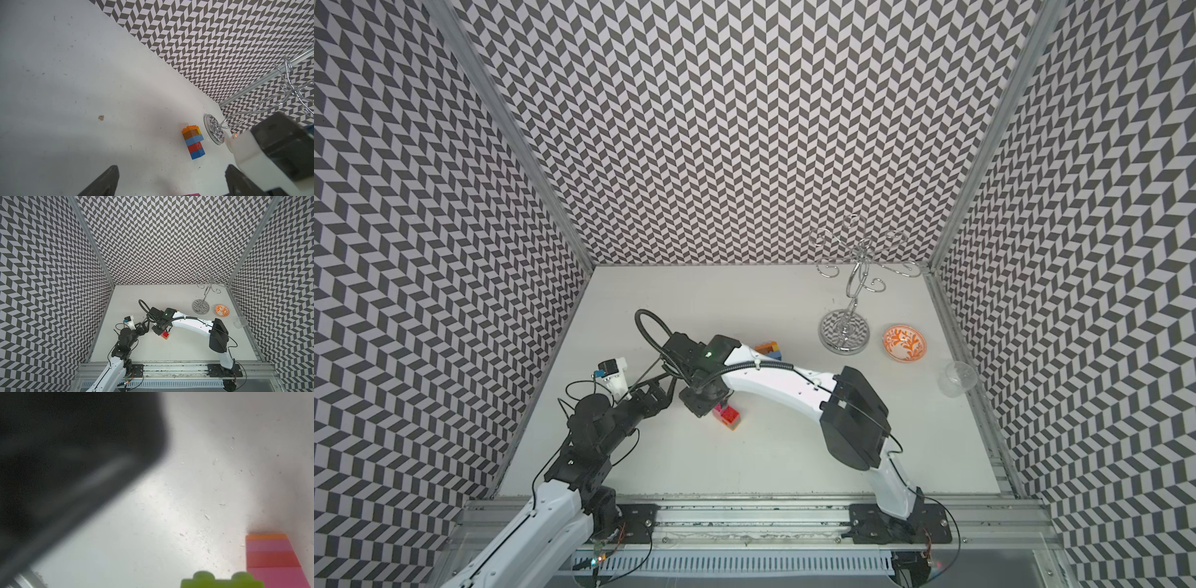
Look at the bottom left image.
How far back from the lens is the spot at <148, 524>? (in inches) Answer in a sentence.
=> I'd estimate 8.0 inches.
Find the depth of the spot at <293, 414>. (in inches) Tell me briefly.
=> Approximately 6.0 inches.
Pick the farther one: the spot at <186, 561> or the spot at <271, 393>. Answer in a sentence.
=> I'd go with the spot at <186, 561>.
